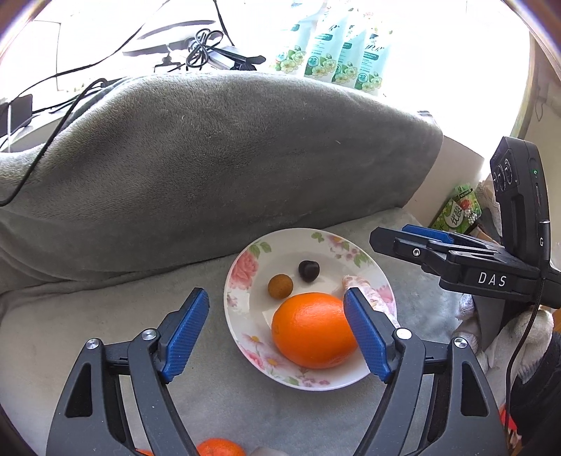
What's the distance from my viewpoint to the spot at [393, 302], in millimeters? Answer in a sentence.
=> The spot at [393, 302] appears at a camera distance of 200 mm.
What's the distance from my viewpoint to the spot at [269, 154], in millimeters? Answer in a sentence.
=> The spot at [269, 154] appears at a camera distance of 179 mm.
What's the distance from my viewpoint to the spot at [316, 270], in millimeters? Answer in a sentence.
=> The spot at [316, 270] appears at a camera distance of 233 mm.
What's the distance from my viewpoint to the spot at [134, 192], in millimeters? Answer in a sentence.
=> The spot at [134, 192] appears at a camera distance of 130 mm.
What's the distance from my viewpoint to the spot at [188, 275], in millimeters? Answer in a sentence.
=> The spot at [188, 275] appears at a camera distance of 222 mm.
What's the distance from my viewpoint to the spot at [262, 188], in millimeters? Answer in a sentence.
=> The spot at [262, 188] appears at a camera distance of 207 mm.
